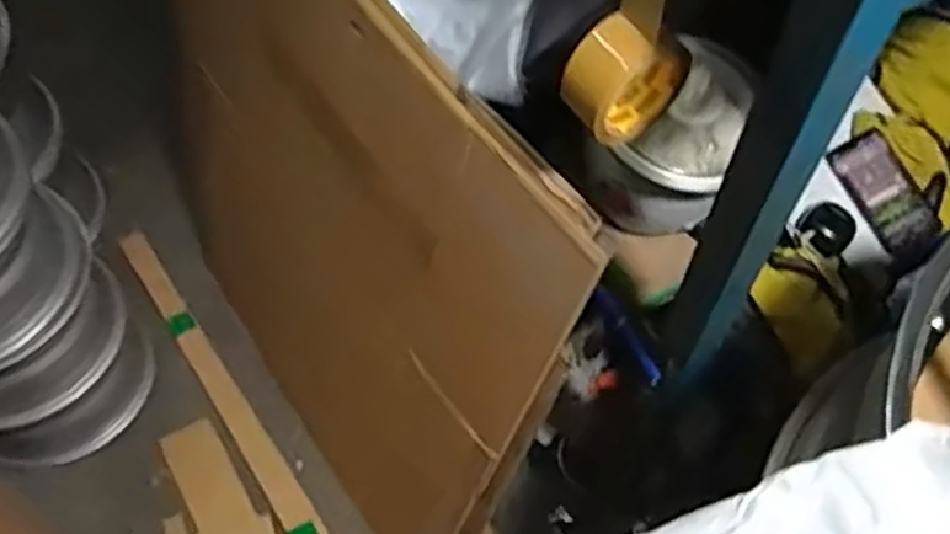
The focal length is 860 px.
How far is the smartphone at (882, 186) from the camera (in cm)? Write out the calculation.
Opposite edges: (850, 139), (925, 250)
Actual size parallel to the image plane ≈ 17.4 cm
Size in pixels = √((925 − 850)² + (250 − 139)²) = 134 px
Distance from the camera = focal length × actual size / size in pixels = 860 × 17.4 / 134 = 111.7 cm
